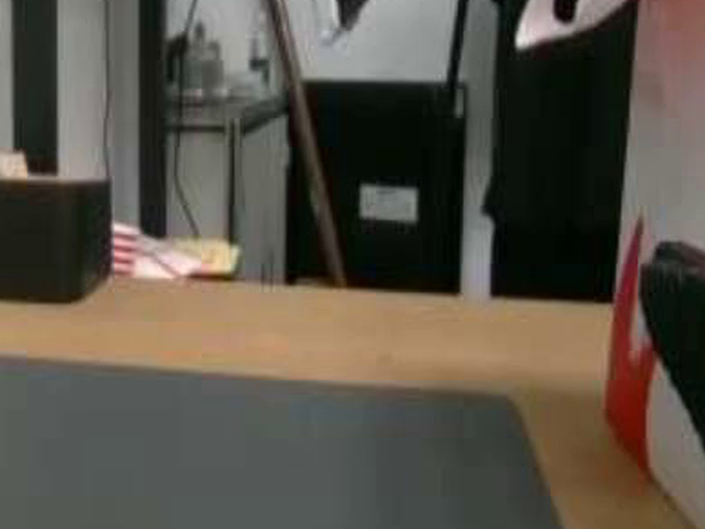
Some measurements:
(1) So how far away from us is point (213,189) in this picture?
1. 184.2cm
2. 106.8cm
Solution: 1.
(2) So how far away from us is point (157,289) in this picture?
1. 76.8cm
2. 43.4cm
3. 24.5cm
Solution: 1.
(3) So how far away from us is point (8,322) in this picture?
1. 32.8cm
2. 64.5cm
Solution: 2.
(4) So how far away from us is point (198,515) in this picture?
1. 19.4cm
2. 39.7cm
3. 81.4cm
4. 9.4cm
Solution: 2.
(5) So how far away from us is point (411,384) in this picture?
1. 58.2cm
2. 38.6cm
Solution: 1.
